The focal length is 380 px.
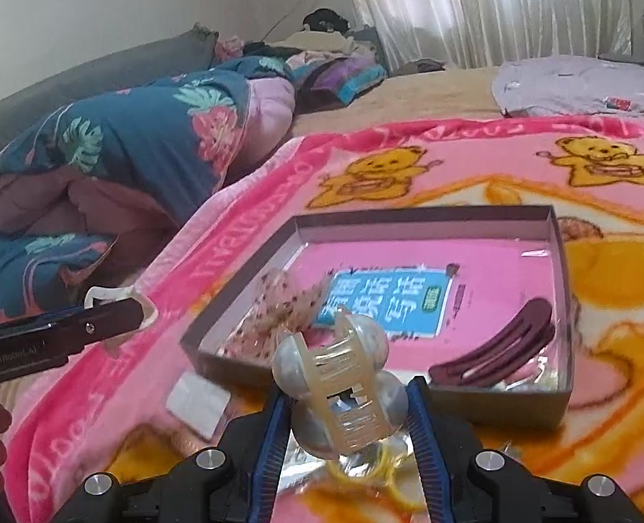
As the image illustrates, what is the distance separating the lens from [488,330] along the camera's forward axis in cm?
26.9

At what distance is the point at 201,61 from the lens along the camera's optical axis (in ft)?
6.040

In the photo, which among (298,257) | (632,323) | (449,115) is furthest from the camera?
(449,115)

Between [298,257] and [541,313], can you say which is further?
[298,257]

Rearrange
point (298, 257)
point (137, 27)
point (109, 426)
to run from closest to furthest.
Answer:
point (109, 426), point (298, 257), point (137, 27)

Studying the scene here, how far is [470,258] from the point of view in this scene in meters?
0.353

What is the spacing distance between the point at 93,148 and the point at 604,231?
711mm

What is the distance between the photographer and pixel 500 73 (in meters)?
1.199

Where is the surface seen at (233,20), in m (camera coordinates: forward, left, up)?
(2.306, 0.660, 1.742)

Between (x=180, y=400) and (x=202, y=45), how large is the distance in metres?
2.155

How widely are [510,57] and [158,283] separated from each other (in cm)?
265.5

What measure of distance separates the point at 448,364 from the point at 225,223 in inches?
18.80

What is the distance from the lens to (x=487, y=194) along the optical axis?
1.483 ft

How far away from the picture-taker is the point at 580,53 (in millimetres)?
1939

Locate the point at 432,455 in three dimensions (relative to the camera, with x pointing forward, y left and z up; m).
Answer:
(0.075, -0.024, -0.043)

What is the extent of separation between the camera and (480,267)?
33.8cm

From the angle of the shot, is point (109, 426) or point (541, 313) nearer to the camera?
point (541, 313)

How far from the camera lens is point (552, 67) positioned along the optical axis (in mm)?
1138

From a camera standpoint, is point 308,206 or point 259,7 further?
point 259,7

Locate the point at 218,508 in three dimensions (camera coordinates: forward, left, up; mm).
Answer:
(61, 21, -47)

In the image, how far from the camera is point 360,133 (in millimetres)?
742

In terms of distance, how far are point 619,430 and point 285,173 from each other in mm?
669

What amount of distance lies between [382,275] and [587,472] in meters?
0.258
